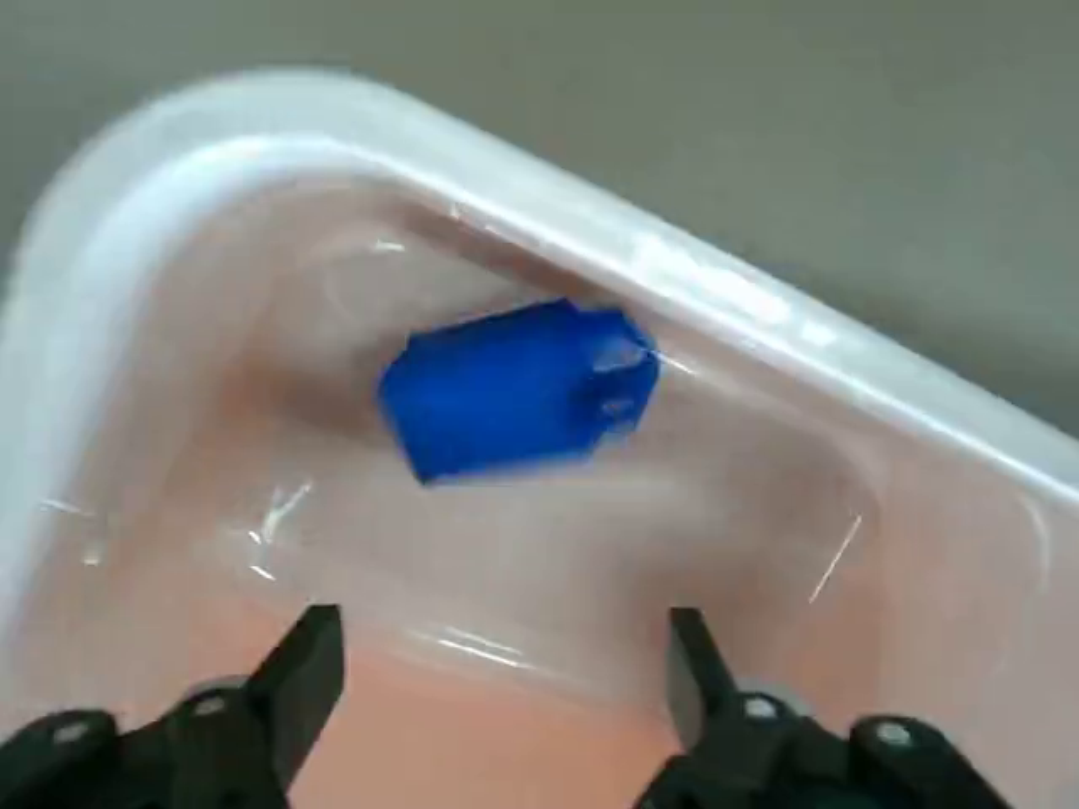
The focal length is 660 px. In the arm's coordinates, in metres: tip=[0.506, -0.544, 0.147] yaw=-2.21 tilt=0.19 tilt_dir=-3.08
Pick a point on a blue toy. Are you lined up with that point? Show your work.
Blue toy: pixel (521, 391)
Spot straight below the gripper: (492, 471)
Error right in the image ≈ 0.011 m
Error up in the image ≈ 0.032 m
Image right, in the arm's axes = (cos(yaw), sin(yaw)) = (cos(-2.21), sin(-2.21)) = (-0.597, -0.803)
Image up, in the arm's axes = (-sin(yaw), cos(yaw)) = (0.803, -0.597)
Move = error right × image right + error up × image up = 0.011 × (-0.597, -0.803) + 0.032 × (0.803, -0.597) = (0.019, -0.028) m
New position = tip + move = (0.506, -0.544) + (0.019, -0.028) = (0.525, -0.572) m
Length of the move = √(0.019² + (-0.028)²) = 0.034 m
Lined up (within 0.02 m)? 0.034 ≥ 0.02, so no
